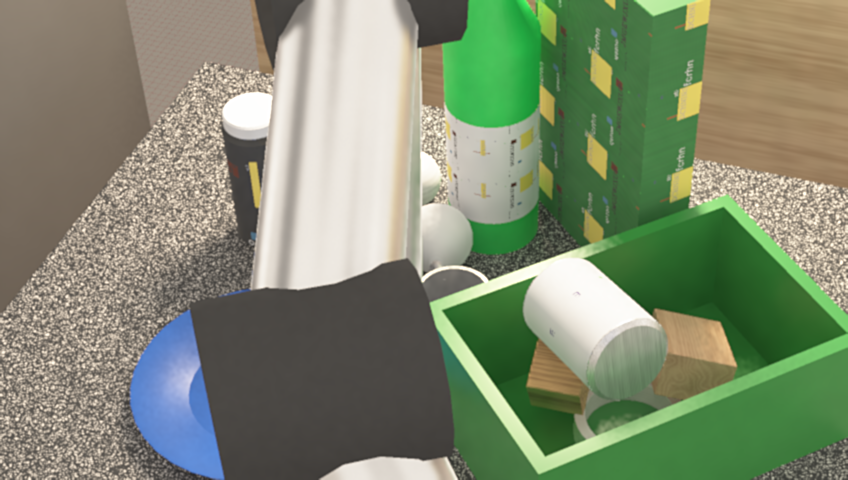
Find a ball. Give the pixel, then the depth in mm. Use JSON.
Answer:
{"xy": [444, 236], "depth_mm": 1430}

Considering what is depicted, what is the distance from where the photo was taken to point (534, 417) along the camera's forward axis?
1332 millimetres

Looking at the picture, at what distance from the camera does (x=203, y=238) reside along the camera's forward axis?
1.526 meters

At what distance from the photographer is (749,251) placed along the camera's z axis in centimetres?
133.4

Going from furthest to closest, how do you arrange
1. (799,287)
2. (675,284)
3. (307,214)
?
1. (675,284)
2. (799,287)
3. (307,214)

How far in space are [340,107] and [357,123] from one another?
1.0 centimetres

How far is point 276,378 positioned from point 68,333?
2.936 ft

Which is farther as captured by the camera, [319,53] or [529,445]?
[529,445]

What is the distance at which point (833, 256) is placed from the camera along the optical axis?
1472 mm

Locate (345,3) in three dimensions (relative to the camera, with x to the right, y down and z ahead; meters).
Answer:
(-0.035, -0.105, 0.684)

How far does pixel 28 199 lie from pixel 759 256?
78.2 centimetres

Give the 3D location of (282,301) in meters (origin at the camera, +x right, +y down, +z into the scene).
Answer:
(-0.055, 0.024, 0.604)

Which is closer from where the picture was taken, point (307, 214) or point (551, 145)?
point (307, 214)

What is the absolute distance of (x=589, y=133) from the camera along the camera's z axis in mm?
1394

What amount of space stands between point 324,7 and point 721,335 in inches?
29.04

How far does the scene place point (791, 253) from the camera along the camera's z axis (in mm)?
1477

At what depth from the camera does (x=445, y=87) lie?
1400 millimetres

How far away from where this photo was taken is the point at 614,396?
47.49 inches
